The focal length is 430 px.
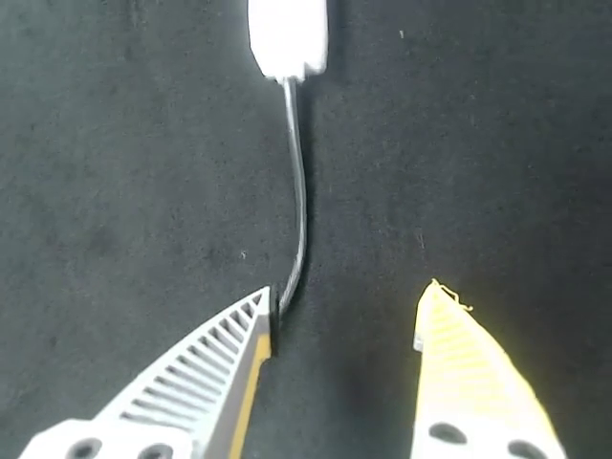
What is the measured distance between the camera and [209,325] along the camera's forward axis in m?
0.11

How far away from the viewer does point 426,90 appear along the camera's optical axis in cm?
17.1

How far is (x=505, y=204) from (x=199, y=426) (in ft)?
0.42

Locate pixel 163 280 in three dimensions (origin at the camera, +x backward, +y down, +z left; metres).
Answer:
(-0.171, 0.023, 0.052)

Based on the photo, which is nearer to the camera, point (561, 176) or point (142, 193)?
point (561, 176)

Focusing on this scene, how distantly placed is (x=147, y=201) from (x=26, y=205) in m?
0.06

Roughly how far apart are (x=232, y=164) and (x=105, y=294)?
0.07 metres

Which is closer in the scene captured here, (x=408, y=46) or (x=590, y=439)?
(x=590, y=439)

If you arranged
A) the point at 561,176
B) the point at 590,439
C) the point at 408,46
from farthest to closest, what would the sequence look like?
the point at 408,46
the point at 561,176
the point at 590,439

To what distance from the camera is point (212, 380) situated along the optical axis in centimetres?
9.1

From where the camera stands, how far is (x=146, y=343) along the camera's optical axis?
0.17 metres

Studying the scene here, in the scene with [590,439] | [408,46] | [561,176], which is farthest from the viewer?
[408,46]

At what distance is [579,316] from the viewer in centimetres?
14.3

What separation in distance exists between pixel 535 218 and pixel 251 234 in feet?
0.34

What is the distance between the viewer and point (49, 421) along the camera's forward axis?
0.542 feet

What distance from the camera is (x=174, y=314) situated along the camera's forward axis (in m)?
0.17

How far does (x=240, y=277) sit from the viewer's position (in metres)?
0.17

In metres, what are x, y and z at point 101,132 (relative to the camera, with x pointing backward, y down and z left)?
(-0.193, -0.040, 0.086)

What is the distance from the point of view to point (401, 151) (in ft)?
0.55

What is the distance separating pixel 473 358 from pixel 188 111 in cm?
14.8

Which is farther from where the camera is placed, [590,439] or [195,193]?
[195,193]

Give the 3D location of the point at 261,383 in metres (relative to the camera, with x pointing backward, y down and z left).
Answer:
(-0.155, 0.057, 0.012)

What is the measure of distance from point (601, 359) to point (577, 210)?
4.9 cm
